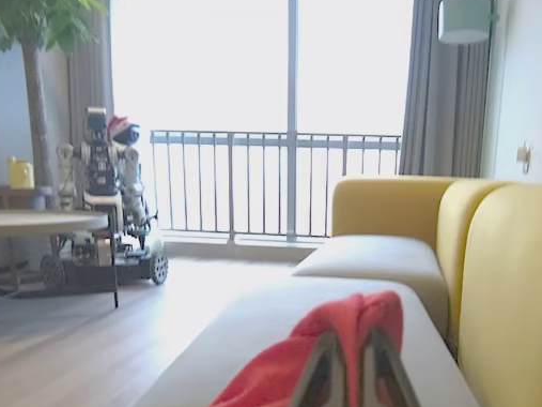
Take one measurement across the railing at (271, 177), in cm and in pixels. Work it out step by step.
Actual span ≈ 69.0 cm
Edges: (270, 237), (272, 133)
Apparent span = √((272 − 270)² + (237 − 133)²) = 104 px
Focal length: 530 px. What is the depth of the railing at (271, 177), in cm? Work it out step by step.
Depth = focal length × actual span / apparent span = 530 × 69.0 / 104 = 351.6 cm
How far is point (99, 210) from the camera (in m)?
2.565
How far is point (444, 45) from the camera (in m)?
3.159
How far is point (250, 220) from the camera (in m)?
3.594
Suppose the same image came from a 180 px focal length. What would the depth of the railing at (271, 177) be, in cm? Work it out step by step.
Depth = focal length × actual span / apparent span = 180 × 69.0 / 104 = 119.4 cm
